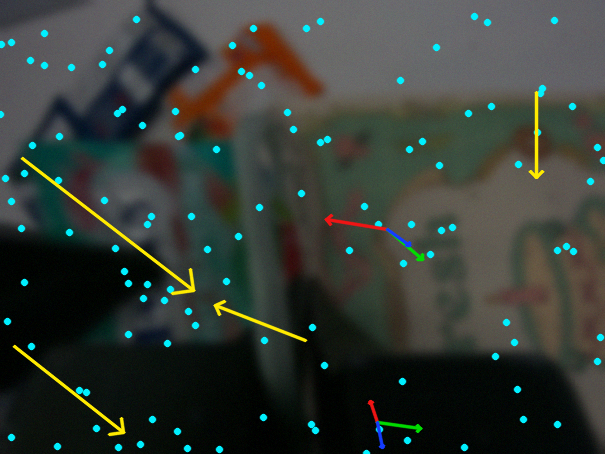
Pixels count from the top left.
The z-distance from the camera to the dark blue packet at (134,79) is 0.454 metres.
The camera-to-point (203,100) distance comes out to 0.414 metres.
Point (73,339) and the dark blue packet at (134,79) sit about 0.400 metres from each other.
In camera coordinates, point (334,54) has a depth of 0.407 metres.
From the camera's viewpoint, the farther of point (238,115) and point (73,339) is point (238,115).
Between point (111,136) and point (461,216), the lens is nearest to point (461,216).
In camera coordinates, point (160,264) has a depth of 0.173 metres.
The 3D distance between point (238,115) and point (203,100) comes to 0.047 metres.
